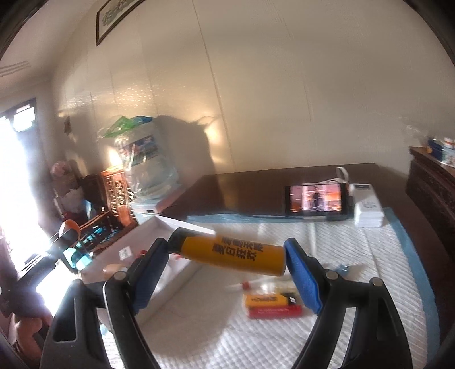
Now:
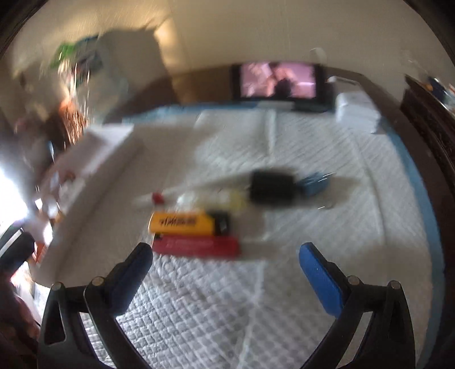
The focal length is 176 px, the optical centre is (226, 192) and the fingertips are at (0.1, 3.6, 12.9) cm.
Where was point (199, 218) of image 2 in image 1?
[277, 297]
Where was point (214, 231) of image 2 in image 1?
[288, 303]
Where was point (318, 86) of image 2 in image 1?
[342, 201]
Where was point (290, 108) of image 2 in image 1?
[324, 219]
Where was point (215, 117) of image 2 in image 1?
[273, 228]
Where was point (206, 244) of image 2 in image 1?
[283, 310]
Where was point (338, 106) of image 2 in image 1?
[356, 213]
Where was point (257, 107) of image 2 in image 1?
[301, 220]
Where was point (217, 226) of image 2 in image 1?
[289, 300]
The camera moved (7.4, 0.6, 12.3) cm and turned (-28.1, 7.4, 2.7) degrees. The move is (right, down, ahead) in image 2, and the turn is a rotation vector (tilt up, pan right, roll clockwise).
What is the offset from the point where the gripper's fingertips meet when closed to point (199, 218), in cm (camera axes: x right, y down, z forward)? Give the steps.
Same point in image 1: (277, 297)
Lens distortion: too large to triangulate
Depth by eye ≈ 14.4 cm
Right of the camera = (x - centre x) * depth / focal length = (199 - 226) * 14.4 / 176 = -2.2 cm
Down from the camera = (y - centre y) * depth / focal length = (218 - 192) * 14.4 / 176 = 2.1 cm
Offset = (right, down, depth) - fingertips = (-2.2, 2.1, 14.4) - (0.1, 3.6, 12.9) = (-2.3, -1.5, 1.5) cm
Between the fingers? no
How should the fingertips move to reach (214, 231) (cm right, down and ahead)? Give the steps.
Same point in image 1: (288, 303)
Lens distortion: too large to triangulate
Depth by eye ≈ 14.0 cm
Right of the camera = (x - centre x) * depth / focal length = (214 - 226) * 14.0 / 176 = -1.0 cm
Down from the camera = (y - centre y) * depth / focal length = (231 - 192) * 14.0 / 176 = 3.1 cm
Offset = (right, down, depth) - fingertips = (-1.0, 3.1, 14.0) - (0.1, 3.6, 12.9) = (-1.1, -0.5, 1.1) cm
Between the fingers? maybe
